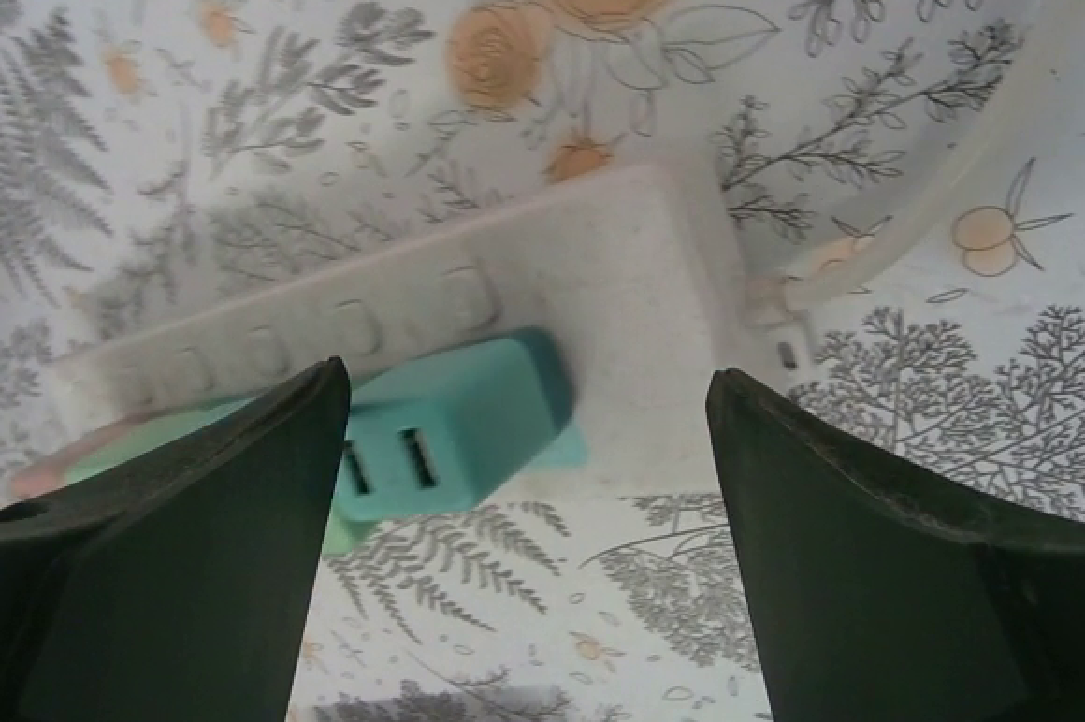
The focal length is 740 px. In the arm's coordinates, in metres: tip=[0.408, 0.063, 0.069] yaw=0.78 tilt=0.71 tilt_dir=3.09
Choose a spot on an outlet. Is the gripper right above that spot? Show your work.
Outlet: at (616, 260)
Going straight down, the gripper lands at: (584, 335)
Offset right in the picture ~ 0.008 m
Offset up in the picture ~ 0.019 m
Picture right, in the arm's axes = (cos(yaw), sin(yaw)) = (cos(0.78), sin(0.78)) = (0.711, 0.703)
Picture up, in the arm's axes = (-sin(yaw), cos(yaw)) = (-0.703, 0.711)
Move = offset right * picture right + offset up * picture up = 0.008 * (0.711, 0.703) + 0.019 * (-0.703, 0.711) = (-0.008, 0.019) m
New position = tip + move = (0.408, 0.063) + (-0.008, 0.019) = (0.400, 0.082) m
Length of the move = sqrt((-0.008)**2 + 0.019**2) = 0.021 m
Lined up (within 0.02 m)? 0.021 >= 0.02, so no
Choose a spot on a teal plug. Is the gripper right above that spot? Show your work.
Teal plug: at (446, 425)
Going straight down, the gripper lands at: (584, 335)
Offset right in the picture ~ -0.008 m
Offset up in the picture ~ -0.004 m
Picture right, in the arm's axes = (cos(yaw), sin(yaw)) = (cos(0.78), sin(0.78)) = (0.711, 0.703)
Picture up, in the arm's axes = (-sin(yaw), cos(yaw)) = (-0.703, 0.711)
Move = offset right * picture right + offset up * picture up = -0.008 * (0.711, 0.703) + (-0.004) * (-0.703, 0.711) = (-0.003, -0.008) m
New position = tip + move = (0.408, 0.063) + (-0.003, -0.008) = (0.405, 0.055) m
Length of the move = sqrt((-0.003)**2 + (-0.008)**2) = 0.009 m
Lined up (within 0.02 m)? 0.009 < 0.02, so yes
